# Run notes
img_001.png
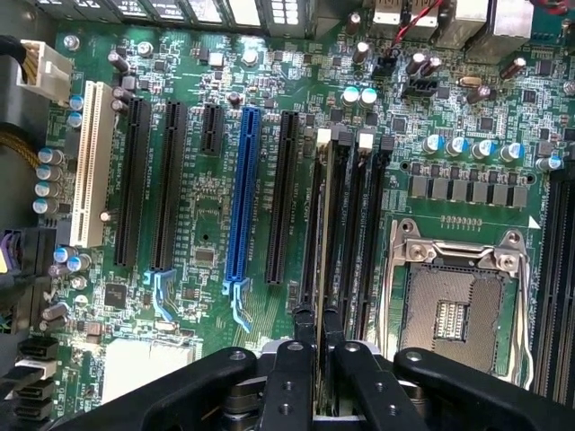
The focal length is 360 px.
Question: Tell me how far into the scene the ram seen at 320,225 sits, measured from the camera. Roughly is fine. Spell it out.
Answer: seven inches

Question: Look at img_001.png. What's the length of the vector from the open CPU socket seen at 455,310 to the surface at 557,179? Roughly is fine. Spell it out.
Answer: three inches

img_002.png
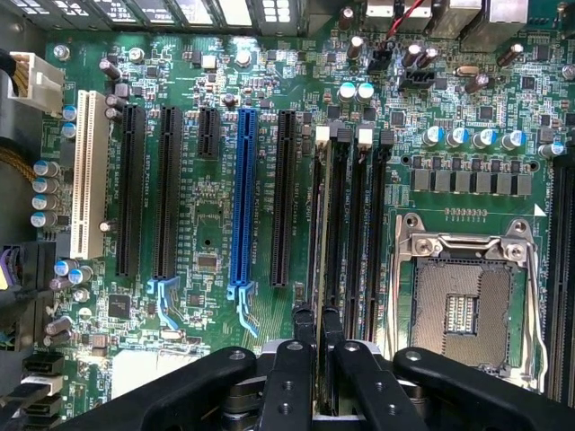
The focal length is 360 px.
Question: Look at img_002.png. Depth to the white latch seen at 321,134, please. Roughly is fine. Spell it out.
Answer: seven inches

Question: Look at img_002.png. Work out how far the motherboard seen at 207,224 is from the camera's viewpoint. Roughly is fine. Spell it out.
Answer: seven inches

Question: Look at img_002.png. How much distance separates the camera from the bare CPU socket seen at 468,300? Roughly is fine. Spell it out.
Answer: seven inches

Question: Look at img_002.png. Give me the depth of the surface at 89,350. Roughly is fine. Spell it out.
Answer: eight inches

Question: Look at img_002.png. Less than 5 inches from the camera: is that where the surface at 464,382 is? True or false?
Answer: true

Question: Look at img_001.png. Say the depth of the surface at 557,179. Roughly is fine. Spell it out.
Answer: seven inches

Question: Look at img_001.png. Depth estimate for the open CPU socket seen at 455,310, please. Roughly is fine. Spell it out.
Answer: seven inches

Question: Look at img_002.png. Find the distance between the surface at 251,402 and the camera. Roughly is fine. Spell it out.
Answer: four inches

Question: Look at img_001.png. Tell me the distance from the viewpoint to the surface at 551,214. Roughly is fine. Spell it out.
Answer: seven inches

